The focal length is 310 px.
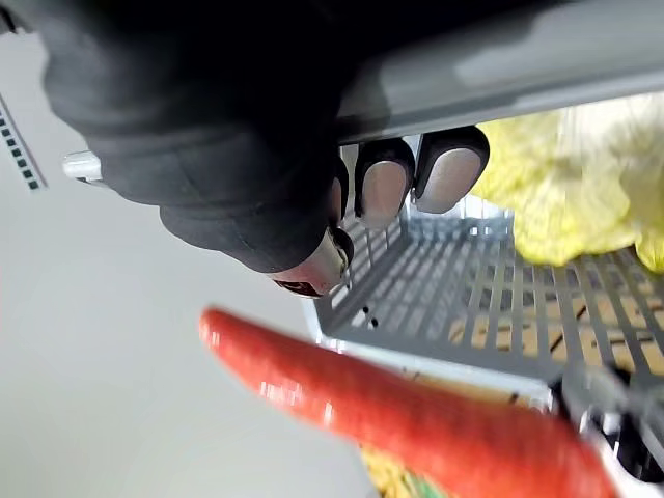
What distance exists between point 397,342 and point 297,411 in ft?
0.49

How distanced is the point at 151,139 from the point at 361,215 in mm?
69

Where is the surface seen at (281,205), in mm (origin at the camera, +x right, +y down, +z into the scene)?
(-9, -11, 65)

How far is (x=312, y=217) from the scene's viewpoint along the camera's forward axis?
0.240 feet

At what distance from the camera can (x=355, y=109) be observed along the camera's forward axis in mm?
66

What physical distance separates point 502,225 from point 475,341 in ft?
0.54

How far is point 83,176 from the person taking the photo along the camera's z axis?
0.419 ft

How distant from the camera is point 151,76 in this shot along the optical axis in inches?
1.57

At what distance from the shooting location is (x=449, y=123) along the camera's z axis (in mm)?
67

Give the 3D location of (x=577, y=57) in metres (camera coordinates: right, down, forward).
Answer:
(0.041, -0.033, 0.050)

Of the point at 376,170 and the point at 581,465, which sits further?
the point at 581,465

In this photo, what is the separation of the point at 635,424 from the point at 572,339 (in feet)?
0.34

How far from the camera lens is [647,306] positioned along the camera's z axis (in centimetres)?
22.9

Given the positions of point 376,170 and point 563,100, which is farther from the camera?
point 376,170

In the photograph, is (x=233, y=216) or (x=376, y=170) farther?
(x=376, y=170)

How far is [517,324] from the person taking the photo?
0.24m

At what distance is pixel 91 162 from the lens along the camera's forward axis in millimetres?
118

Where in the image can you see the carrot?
(415,415)
